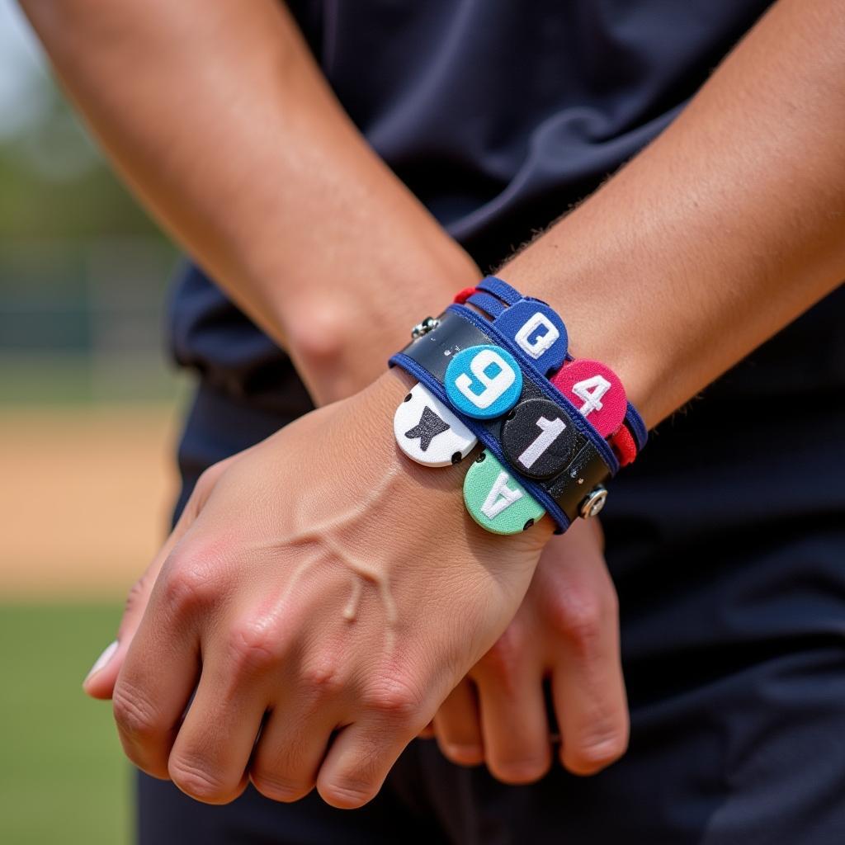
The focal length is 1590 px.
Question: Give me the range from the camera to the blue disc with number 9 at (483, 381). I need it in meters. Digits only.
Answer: 0.414

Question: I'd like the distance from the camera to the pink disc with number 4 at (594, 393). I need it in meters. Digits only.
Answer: 0.417

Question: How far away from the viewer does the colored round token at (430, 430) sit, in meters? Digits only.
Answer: 0.409

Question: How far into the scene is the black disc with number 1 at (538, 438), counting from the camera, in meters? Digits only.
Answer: 0.415

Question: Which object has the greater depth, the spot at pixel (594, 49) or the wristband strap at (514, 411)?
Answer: spot at pixel (594, 49)

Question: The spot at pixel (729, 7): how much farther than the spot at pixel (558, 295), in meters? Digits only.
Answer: 0.065

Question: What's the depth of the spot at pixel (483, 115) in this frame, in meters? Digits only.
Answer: 0.512

